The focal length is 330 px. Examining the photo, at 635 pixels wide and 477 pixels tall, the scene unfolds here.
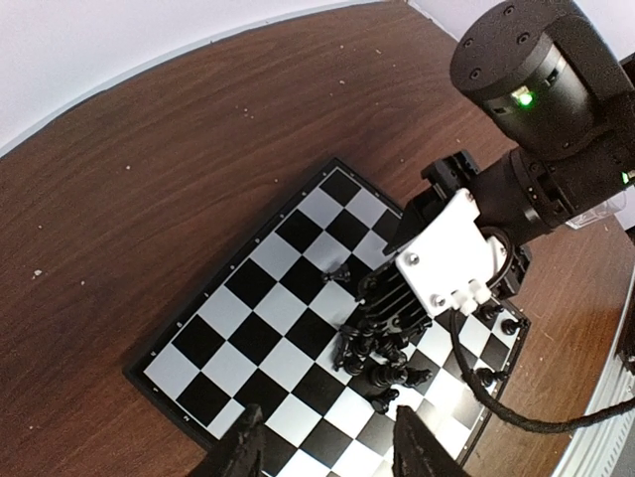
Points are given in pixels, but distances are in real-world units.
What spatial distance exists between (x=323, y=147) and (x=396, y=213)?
10.7 centimetres

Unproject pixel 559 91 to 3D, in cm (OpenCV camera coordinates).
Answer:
(9.3, -6.2, 10.2)

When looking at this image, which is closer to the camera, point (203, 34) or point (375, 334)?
point (375, 334)

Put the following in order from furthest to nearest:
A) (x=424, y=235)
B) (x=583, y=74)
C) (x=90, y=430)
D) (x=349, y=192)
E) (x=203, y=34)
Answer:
1. (x=203, y=34)
2. (x=349, y=192)
3. (x=90, y=430)
4. (x=424, y=235)
5. (x=583, y=74)

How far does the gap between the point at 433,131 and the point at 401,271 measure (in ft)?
1.013

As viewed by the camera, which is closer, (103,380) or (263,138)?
(103,380)

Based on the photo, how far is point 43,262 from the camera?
23.7 cm

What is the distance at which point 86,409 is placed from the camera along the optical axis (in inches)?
8.11

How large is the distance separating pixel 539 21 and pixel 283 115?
30.2 centimetres

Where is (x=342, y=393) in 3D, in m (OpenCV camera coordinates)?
(0.013, 0.114, 0.248)

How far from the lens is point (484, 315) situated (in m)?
0.302

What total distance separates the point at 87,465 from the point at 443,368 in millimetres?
323

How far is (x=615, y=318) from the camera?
380 millimetres

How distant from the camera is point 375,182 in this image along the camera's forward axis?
35.1cm

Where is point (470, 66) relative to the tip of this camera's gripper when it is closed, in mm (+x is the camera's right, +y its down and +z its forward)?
(63, -134, 32)

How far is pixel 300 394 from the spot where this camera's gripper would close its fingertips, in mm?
161

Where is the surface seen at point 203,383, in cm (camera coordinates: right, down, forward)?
(-9.3, 10.2, 22.8)

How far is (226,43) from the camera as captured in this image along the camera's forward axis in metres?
0.386

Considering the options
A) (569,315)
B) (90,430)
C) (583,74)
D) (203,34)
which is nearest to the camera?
(583,74)

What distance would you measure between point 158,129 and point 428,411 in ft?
1.261

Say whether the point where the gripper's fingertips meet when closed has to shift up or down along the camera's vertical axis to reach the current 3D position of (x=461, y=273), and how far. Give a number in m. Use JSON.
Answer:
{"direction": "up", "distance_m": 0.039}

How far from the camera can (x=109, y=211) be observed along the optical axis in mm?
271

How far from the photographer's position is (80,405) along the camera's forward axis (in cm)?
20.6

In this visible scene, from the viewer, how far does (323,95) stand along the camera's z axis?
1.255ft

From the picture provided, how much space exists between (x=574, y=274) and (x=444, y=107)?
30.4cm

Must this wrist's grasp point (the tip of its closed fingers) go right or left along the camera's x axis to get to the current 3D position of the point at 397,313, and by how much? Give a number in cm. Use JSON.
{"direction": "right", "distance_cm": 3.5}

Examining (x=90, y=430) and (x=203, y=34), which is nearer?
(x=90, y=430)
